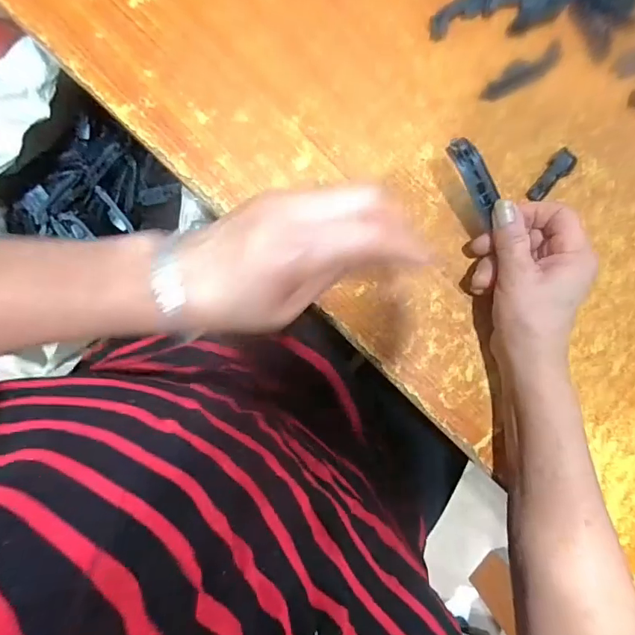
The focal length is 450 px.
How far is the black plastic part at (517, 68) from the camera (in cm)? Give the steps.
Endpoints: (480, 93), (562, 52)
Physical size ≈ 7.5 cm
Size in the image = √((562 - 480)² + (93 - 52)²) = 92 px
Depth = focal length · physical size / size in the image = 450 · 7.5 / 92 = 36.7 cm
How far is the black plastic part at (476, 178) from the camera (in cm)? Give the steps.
Endpoints: (449, 142), (492, 227)
Physical size ≈ 6.8 cm
Size in the image = √((492 - 449)² + (227 - 142)²) = 95 px
Depth = focal length · physical size / size in the image = 450 · 6.8 / 95 = 32.2 cm
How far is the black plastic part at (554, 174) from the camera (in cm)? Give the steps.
Endpoints: (572, 152), (528, 199)
Physical size ≈ 5.2 cm
Size in the image = √((572 - 528)² + (199 - 152)²) = 64 px
Depth = focal length · physical size / size in the image = 450 · 5.2 / 64 = 36.6 cm
